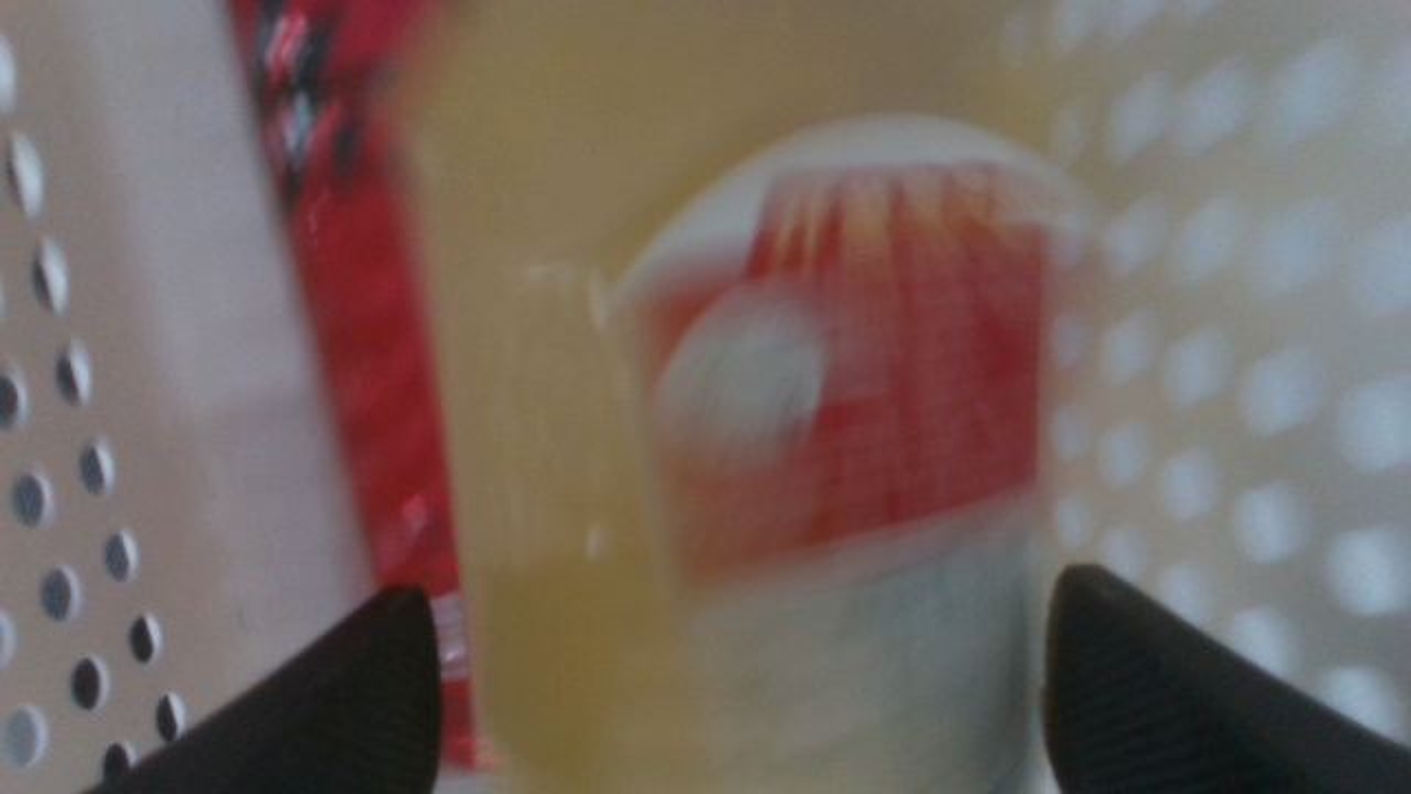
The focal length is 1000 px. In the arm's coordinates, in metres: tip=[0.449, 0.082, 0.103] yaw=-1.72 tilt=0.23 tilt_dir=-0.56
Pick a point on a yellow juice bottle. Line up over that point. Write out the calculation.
Yellow juice bottle: at (750, 420)
Where the gripper would land: (696, 477)
Gap right in the picture ≈ 0.013 m
Gap up in the picture ≈ 0.010 m
Picture right, in the arm's axes = (cos(yaw), sin(yaw)) = (cos(-1.72), sin(-1.72)) = (-0.149, -0.989)
Picture up, in the arm's axes = (-sin(yaw), cos(yaw)) = (0.989, -0.149)
Move = gap right · picture right + gap up · picture up = 0.013 · (-0.149, -0.989) + 0.010 · (0.989, -0.149) = (0.008, -0.014) m
Target = tip + move = (0.449, 0.082) + (0.008, -0.014) = (0.457, 0.068) m
Length of the move = √(0.008² + (-0.014)²) = 0.016 m
Lined up before the move (within 0.02 m)? 0.016 < 0.02, so yes
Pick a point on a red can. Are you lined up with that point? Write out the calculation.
Red can: at (331, 287)
Where the gripper would land: (696, 477)
Gap right in the picture ≈ -0.068 m
Gap up in the picture ≈ 0.040 m
Picture right, in the arm's axes = (cos(yaw), sin(yaw)) = (cos(-1.72), sin(-1.72)) = (-0.149, -0.989)
Picture up, in the arm's axes = (-sin(yaw), cos(yaw)) = (0.989, -0.149)
Move = gap right · picture right + gap up · picture up = -0.068 · (-0.149, -0.989) + 0.040 · (0.989, -0.149) = (0.050, 0.061) m
Target = tip + move = (0.449, 0.082) + (0.050, 0.061) = (0.499, 0.143) m
Length of the move = √(0.050² + 0.061²) = 0.079 m
Lined up (within 0.02 m)? 0.079 ≥ 0.02, so no
